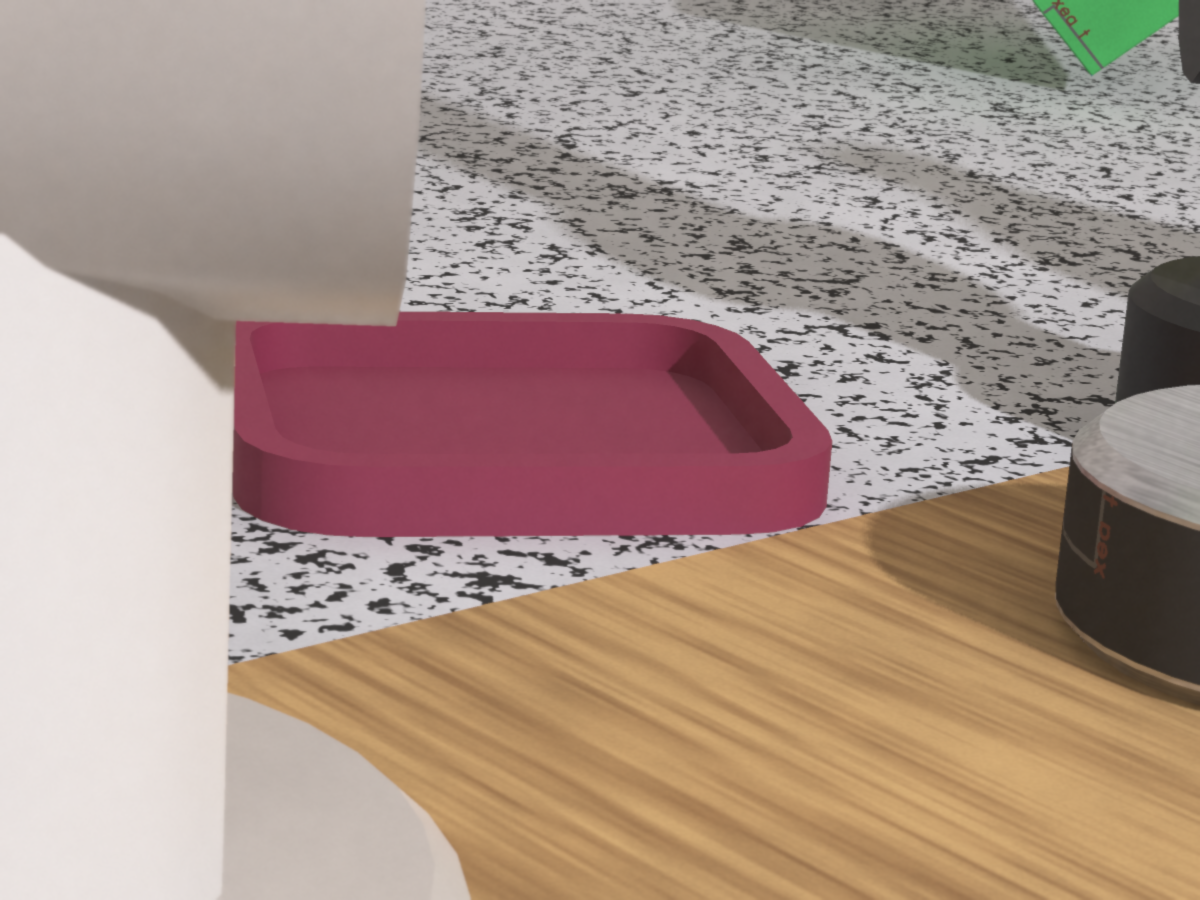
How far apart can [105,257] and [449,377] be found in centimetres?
34.9

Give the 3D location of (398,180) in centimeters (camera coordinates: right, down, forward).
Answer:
(-1.7, -2.3, 24.0)

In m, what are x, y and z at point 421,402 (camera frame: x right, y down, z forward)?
(-0.036, -0.010, 0.577)

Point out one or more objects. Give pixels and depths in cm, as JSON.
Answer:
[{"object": "tray", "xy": [520, 410], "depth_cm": 57.6}]

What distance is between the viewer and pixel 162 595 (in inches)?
10.57

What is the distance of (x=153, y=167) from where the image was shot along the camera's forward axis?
238mm

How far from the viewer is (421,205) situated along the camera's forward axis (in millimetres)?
763

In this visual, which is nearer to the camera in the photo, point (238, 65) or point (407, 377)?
point (238, 65)

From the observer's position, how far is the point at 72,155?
0.774ft

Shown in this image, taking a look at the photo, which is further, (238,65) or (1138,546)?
(1138,546)

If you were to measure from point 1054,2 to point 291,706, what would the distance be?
61.3 cm

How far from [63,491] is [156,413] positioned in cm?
1.2

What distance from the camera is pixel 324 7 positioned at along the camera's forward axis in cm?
22.9

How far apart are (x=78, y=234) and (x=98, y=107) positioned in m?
0.017

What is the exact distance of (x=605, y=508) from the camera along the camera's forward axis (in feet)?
1.683

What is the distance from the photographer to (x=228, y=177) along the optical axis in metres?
0.239

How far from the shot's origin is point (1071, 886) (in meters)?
0.387

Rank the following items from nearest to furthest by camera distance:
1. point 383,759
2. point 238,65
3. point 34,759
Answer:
point 238,65 < point 34,759 < point 383,759
